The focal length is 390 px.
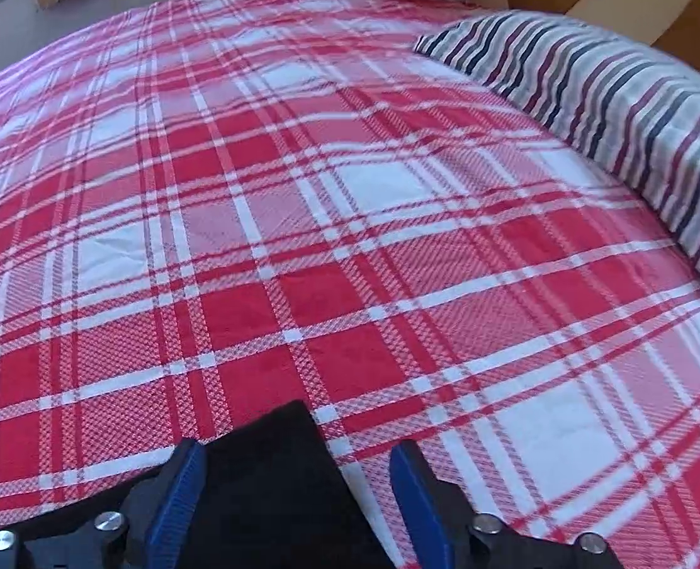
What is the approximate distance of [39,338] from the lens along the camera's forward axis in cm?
15.4

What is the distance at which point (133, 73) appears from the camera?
0.361 m

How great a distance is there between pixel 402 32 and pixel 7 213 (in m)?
0.466

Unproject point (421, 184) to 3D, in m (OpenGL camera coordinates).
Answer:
(0.043, 0.060, -0.225)

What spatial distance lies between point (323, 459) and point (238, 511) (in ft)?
0.115

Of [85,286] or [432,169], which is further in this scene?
[432,169]

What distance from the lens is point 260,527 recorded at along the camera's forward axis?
108 mm

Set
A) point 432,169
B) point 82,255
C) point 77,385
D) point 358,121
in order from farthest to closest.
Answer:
point 358,121 → point 432,169 → point 82,255 → point 77,385

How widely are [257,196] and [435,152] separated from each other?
0.395 feet

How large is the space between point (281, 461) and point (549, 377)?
116 millimetres

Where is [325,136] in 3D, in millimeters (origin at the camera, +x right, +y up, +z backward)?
(-14, 102, -253)

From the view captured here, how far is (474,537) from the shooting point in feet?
0.214

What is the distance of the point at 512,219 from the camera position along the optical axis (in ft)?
0.694

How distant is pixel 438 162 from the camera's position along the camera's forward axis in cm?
23.9

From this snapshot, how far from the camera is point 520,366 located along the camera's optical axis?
0.500ft

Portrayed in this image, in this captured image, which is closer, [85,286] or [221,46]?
[85,286]

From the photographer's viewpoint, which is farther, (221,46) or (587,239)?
(221,46)

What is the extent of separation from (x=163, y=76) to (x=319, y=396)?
382mm

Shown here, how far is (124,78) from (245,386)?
0.421 meters

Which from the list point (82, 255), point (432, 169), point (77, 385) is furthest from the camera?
point (432, 169)

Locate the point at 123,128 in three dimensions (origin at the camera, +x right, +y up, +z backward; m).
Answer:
(-0.186, 0.143, -0.273)

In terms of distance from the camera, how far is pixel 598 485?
4.48 inches

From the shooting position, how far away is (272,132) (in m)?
0.256
